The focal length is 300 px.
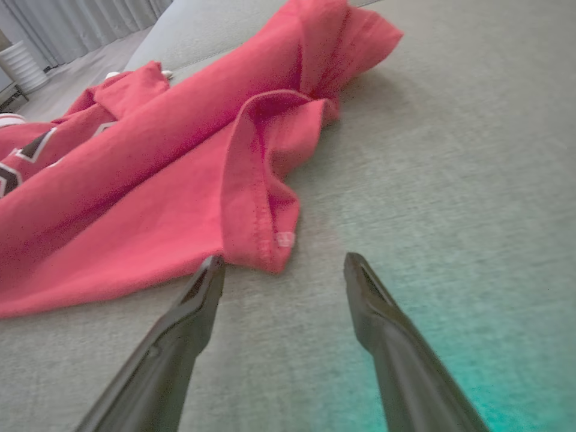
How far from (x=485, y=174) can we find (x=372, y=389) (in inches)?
3.69

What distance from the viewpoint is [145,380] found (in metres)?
0.06

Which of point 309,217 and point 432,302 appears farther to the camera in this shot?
point 309,217

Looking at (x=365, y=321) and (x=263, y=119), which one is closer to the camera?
(x=365, y=321)

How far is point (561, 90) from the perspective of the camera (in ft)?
0.47

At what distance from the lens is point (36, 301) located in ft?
0.41

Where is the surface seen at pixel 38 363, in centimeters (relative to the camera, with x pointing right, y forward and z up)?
(-10.4, 11.3, -6.1)

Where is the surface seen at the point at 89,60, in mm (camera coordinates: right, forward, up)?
(-1876, 2802, 1465)

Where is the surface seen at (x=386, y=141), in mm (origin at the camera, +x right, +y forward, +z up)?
(47, 146, 35)

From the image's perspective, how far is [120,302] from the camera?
0.12 m

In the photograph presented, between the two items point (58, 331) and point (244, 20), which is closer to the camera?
point (58, 331)

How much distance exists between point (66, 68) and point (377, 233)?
3.83 metres

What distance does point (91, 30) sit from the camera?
120.10 inches

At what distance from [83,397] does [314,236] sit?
0.11 metres

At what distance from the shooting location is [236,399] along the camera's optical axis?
0.09 m

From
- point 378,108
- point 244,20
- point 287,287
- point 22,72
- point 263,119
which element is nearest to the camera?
point 287,287

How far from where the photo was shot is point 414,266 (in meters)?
0.10

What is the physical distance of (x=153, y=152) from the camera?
0.13 metres

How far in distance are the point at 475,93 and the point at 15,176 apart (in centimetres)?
25.7

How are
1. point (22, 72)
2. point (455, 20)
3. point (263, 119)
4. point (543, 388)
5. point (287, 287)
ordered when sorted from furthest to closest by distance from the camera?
point (22, 72), point (455, 20), point (263, 119), point (287, 287), point (543, 388)

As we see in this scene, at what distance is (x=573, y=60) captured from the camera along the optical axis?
0.516ft

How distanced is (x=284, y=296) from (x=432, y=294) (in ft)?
0.16

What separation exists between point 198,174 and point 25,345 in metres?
0.11
